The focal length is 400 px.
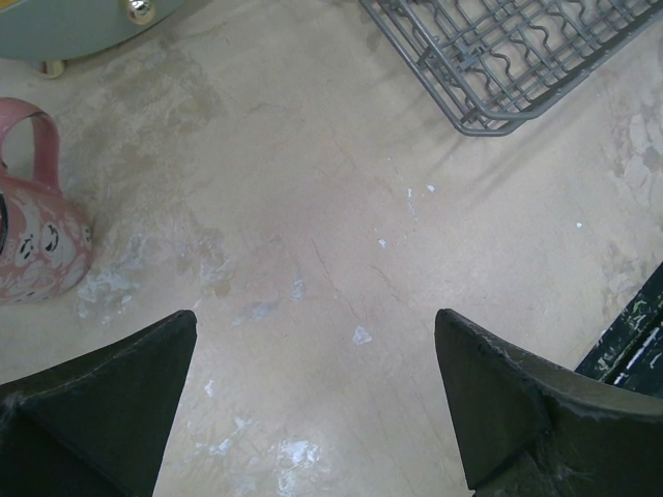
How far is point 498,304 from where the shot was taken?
0.385 m

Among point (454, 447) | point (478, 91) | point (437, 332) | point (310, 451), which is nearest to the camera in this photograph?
point (437, 332)

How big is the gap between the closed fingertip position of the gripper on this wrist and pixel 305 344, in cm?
20.7

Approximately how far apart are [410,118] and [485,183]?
9.6cm

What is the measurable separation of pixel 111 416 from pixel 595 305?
0.446m

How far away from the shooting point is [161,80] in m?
0.340

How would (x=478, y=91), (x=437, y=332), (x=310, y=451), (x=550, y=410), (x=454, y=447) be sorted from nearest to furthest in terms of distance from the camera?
(x=550, y=410) → (x=437, y=332) → (x=310, y=451) → (x=454, y=447) → (x=478, y=91)

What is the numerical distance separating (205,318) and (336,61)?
25.8cm

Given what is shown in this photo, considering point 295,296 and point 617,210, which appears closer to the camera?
point 295,296

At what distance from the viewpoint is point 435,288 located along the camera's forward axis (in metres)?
0.374

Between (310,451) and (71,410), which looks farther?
(310,451)

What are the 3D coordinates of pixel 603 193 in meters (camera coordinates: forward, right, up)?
(0.419, 0.280, 0.062)

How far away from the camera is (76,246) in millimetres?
285

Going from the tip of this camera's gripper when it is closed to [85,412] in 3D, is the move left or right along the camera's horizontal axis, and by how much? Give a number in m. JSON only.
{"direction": "left", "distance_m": 0.043}

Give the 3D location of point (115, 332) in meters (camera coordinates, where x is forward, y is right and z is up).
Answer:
(0.319, -0.176, -0.064)

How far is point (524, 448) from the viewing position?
8.1 cm

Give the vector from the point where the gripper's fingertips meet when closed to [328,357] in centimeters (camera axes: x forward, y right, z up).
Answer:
(20.2, 0.1, -6.7)

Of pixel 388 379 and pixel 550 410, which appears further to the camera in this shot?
pixel 388 379

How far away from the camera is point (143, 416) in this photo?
107 millimetres

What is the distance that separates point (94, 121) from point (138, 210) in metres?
0.082

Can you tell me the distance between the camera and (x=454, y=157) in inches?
15.26

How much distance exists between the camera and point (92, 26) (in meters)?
0.284

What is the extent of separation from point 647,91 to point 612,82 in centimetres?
4.6

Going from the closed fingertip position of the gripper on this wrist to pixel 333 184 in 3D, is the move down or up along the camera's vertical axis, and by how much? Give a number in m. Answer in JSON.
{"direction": "up", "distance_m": 0.085}

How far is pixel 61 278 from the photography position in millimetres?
281

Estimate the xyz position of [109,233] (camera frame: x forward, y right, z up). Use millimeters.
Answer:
(323, -184, 15)

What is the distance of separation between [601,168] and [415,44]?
0.234 m
